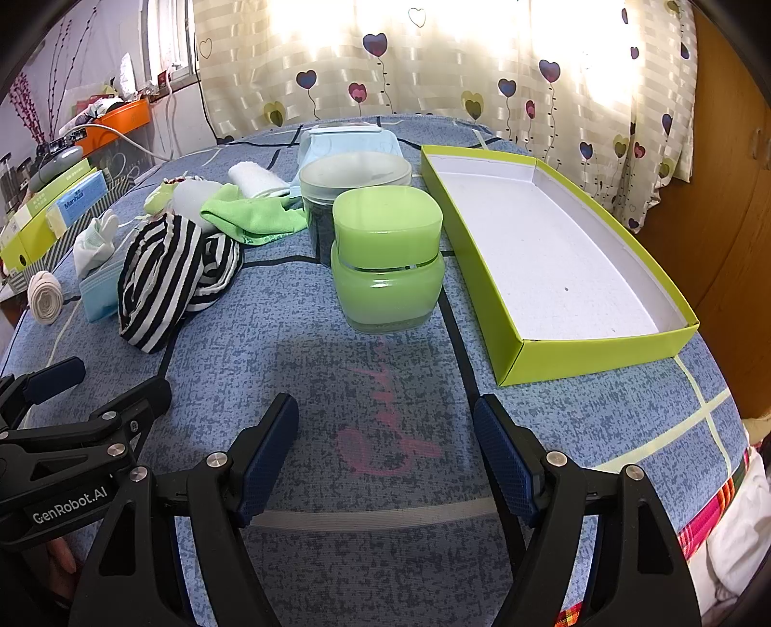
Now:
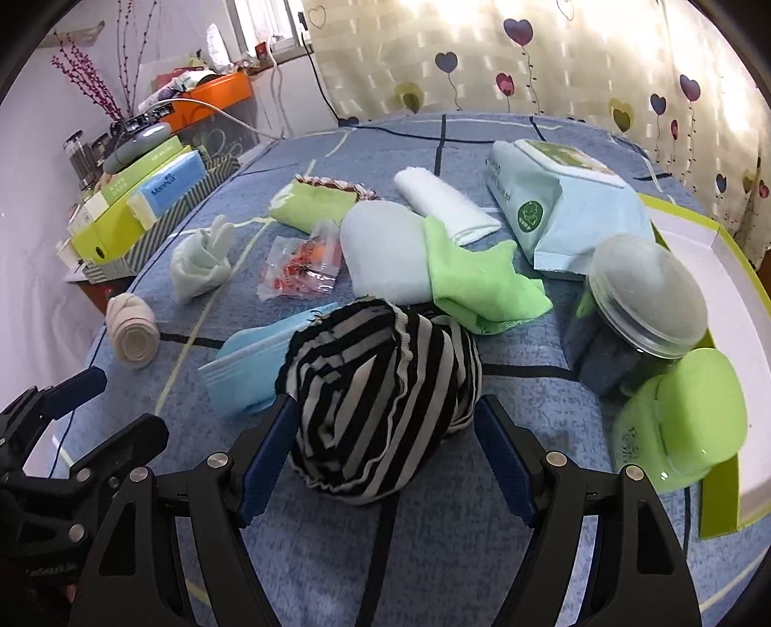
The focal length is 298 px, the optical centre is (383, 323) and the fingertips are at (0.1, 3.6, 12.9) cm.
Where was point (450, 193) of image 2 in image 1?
[261, 173]
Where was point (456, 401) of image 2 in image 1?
[201, 262]
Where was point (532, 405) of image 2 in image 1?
[273, 278]
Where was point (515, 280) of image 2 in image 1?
[277, 210]
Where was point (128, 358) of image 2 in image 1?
[42, 316]
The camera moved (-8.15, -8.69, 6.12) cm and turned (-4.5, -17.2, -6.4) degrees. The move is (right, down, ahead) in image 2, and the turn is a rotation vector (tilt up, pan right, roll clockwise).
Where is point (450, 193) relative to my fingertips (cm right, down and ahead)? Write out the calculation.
In image 1: (261, 173)
Lens distortion: too large to triangulate
Estimated depth ~ 22.2 cm
Right of the camera ~ 5.5 cm
Down from the camera ~ -10.6 cm
Offset = (right, down, depth) - fingertips = (5.5, -10.6, 22.2) - (0.1, 3.6, 12.9) = (5.4, -14.2, 9.3) cm
Would the fingertips close on that exact spot? no
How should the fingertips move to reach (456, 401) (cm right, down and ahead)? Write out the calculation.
In image 1: (201, 262)
Lens distortion: too large to triangulate
Estimated depth ~ 11.0 cm
Right of the camera ~ 2.8 cm
Down from the camera ~ 3.0 cm
Offset = (right, down, depth) - fingertips = (2.8, 3.0, 11.0) - (0.1, 3.6, 12.9) = (2.7, -0.6, -1.9) cm
Would the fingertips close on that exact spot? maybe
